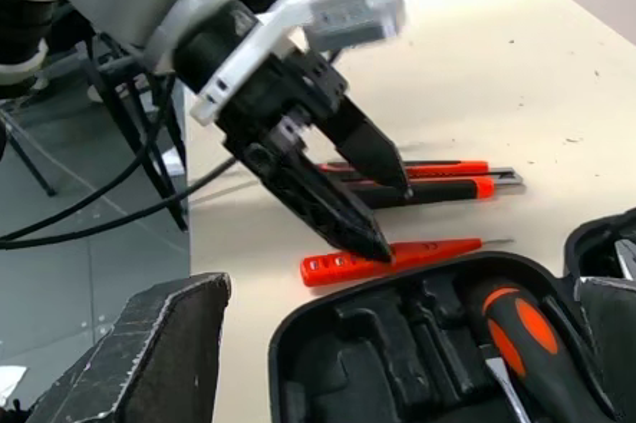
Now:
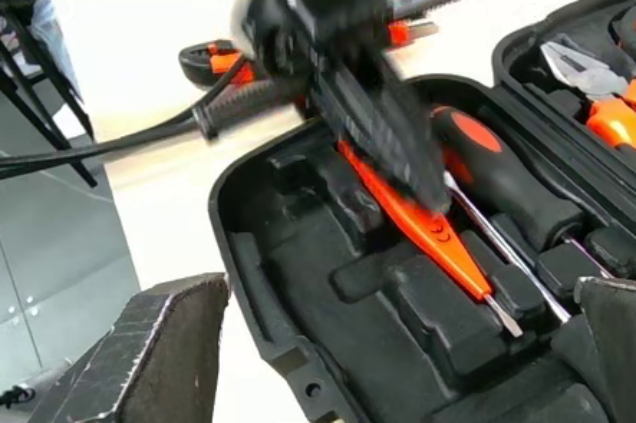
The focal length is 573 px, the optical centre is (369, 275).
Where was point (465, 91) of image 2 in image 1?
[532, 276]
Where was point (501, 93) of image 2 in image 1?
[566, 285]
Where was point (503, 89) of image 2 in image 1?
[569, 281]
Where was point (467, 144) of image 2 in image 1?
[524, 335]
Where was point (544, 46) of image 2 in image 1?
[619, 243]
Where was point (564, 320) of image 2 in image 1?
out of view
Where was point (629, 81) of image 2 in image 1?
out of view
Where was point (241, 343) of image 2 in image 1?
out of view
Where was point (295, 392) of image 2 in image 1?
out of view
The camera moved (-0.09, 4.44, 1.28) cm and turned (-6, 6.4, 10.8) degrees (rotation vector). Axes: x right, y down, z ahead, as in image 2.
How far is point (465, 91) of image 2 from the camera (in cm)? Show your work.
In image 1: (532, 276)
Lens distortion: small
Corrected for the turn = (532, 276) rotated by (6, -6.4, -10.8) degrees = (458, 193)
Disparity in y = 193 − 91 = 102 px
Pixels from centre = 193 − 275 = -82 px
Depth = (focal length × move down − pixels from centre × move ahead) ÷ disparity = (573 × 4.44 − (-82) × 1.28) ÷ 102 = (2544.12 − (-104.96)) ÷ 102 = 2649.08 ÷ 102 = 26.0 cm
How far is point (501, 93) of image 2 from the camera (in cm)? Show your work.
In image 1: (566, 285)
Lens distortion: small
Corrected for the turn = (566, 285) rotated by (6, -6.4, -10.8) degrees = (491, 195)
Disparity in y = 195 − 93 = 102 px
Pixels from centre = 195 − 275 = -80 px
Depth = (focal length × move down − pixels from centre × move ahead) ÷ disparity = (573 × 4.44 − (-80) × 1.28) ÷ 102 = (2544.12 − (-102.4)) ÷ 102 = 2646.52 ÷ 102 = 25.9 cm
